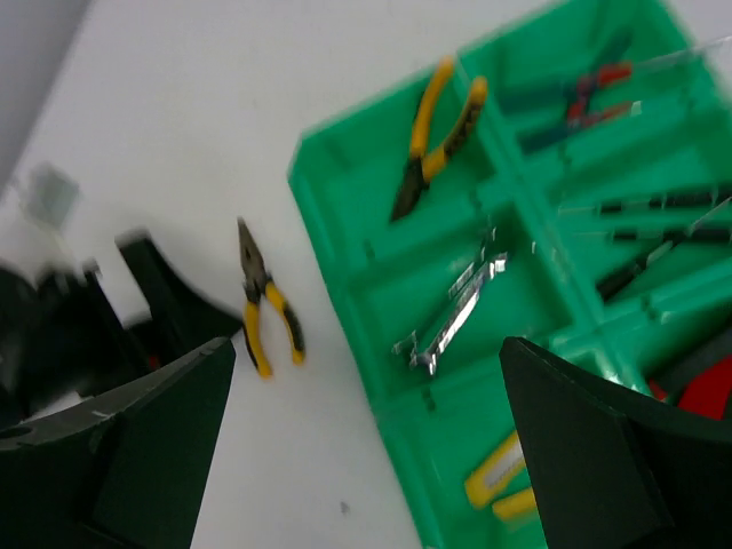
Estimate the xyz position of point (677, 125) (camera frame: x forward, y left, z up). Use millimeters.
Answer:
(318, -219, 109)

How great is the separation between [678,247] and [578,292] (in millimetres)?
124

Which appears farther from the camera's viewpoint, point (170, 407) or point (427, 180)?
point (427, 180)

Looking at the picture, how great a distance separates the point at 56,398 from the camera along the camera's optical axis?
0.876 feet

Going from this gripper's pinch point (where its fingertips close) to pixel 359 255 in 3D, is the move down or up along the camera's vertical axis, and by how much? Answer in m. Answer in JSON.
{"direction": "up", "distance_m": 0.040}

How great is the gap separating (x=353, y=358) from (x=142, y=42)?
1.565 ft

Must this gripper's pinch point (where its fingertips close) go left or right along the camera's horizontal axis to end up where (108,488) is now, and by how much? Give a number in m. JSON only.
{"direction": "left", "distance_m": 0.045}

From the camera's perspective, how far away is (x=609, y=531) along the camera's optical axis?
0.083m

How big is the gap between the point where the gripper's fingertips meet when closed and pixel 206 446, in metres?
0.056

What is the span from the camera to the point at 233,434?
433mm

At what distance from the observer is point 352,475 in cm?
39.7

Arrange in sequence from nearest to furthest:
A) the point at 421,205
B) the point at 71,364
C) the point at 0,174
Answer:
the point at 71,364 < the point at 421,205 < the point at 0,174

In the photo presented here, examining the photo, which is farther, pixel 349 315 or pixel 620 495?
pixel 349 315

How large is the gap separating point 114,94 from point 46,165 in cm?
12.6

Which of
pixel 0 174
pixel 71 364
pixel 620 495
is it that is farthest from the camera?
pixel 0 174

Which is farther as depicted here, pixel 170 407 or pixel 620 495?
pixel 170 407

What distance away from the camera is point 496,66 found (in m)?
0.383

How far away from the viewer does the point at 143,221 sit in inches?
19.92

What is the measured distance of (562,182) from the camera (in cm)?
33.5

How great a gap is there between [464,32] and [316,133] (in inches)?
7.68

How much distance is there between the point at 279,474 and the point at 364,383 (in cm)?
13.0

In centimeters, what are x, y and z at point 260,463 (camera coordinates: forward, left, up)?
(42.1, 10.5, -17.5)

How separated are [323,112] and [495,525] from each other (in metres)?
0.414

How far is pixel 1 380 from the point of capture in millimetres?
235

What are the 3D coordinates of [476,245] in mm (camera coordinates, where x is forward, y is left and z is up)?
(398, -93, 29)

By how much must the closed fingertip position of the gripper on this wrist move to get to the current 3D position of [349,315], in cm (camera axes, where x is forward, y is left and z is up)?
(22.8, 1.7, -0.8)

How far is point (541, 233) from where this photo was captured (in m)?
0.316
